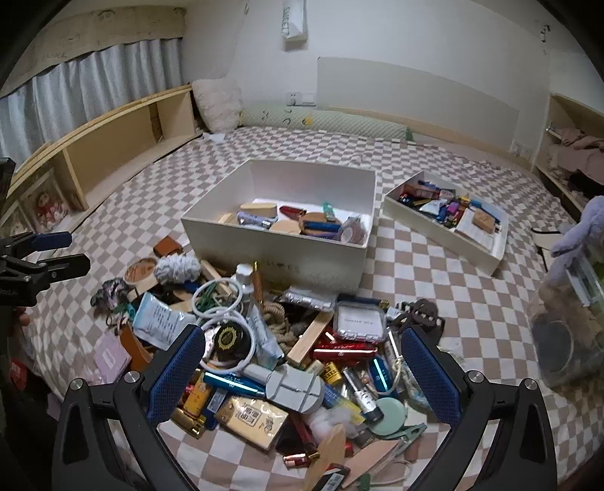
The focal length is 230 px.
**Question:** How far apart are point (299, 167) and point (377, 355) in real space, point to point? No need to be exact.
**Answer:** Estimated: 0.40 m.

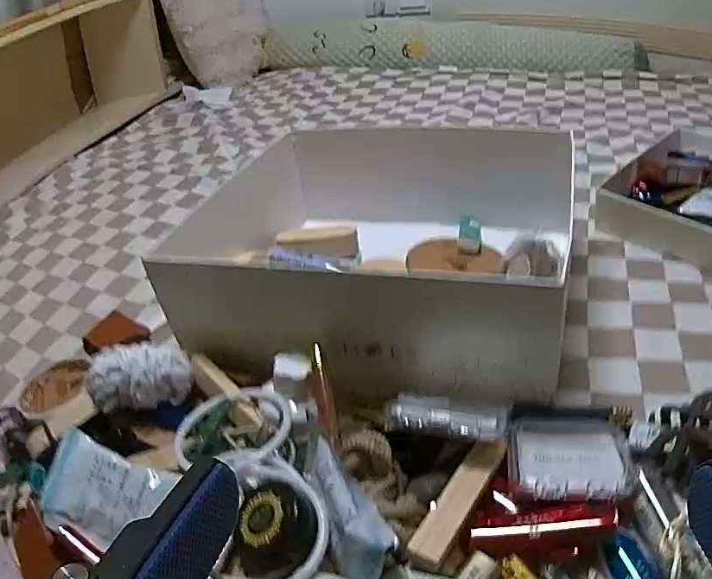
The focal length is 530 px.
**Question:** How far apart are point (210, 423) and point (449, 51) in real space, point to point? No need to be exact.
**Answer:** Estimated: 0.96 m.

